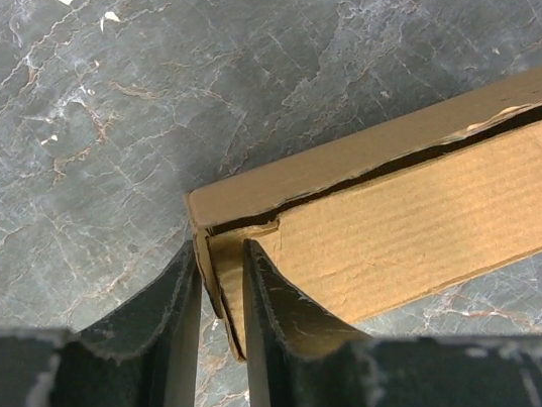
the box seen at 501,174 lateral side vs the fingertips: Right.
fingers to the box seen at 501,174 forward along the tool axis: 1 in.
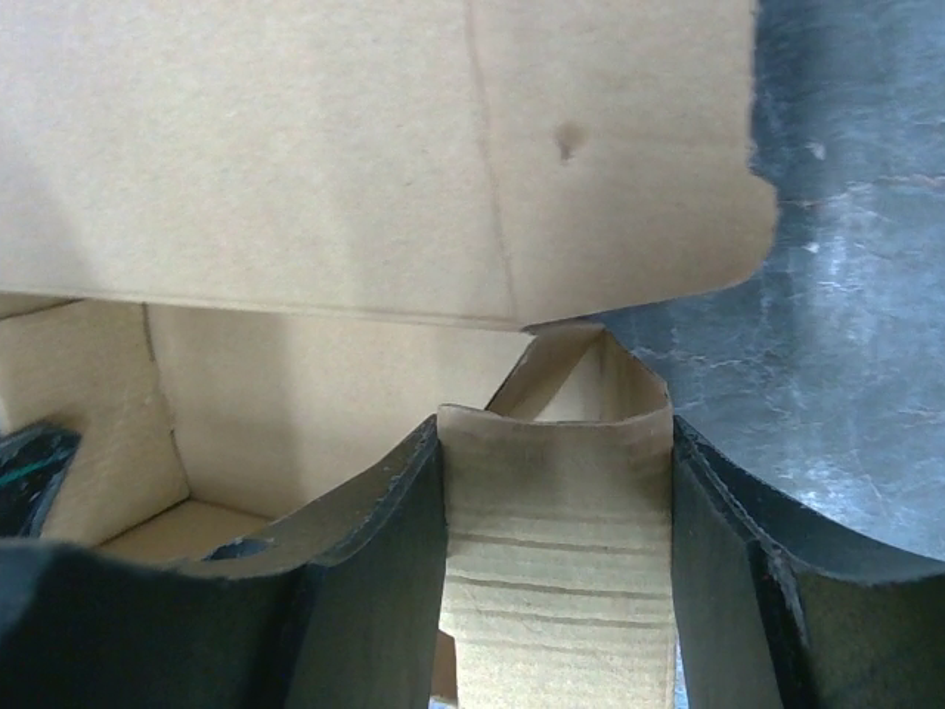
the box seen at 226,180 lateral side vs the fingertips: Left.
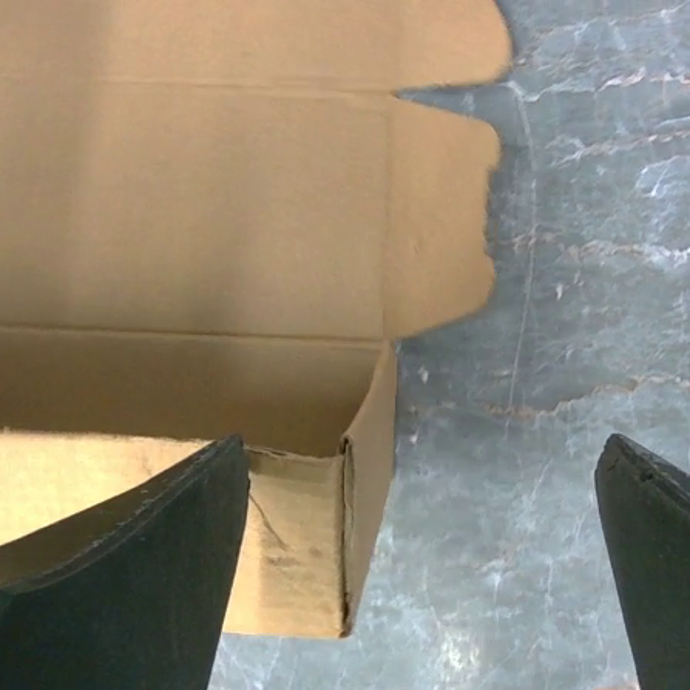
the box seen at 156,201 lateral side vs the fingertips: Left.
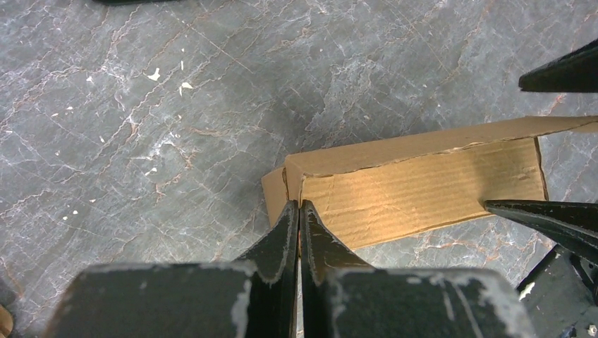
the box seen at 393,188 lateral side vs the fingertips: Right.
